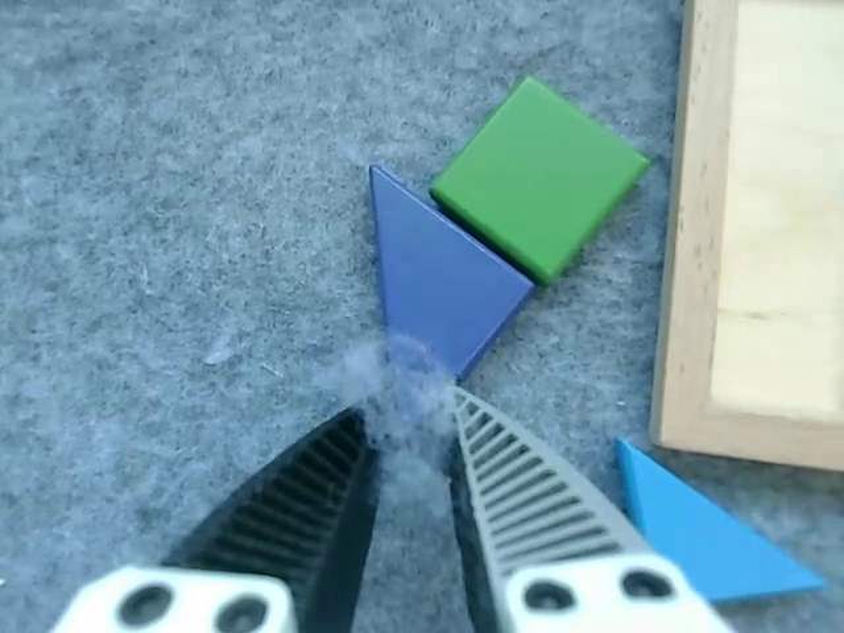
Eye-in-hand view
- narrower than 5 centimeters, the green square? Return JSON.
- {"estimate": true}
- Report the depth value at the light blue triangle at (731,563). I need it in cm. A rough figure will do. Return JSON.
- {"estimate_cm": 12}
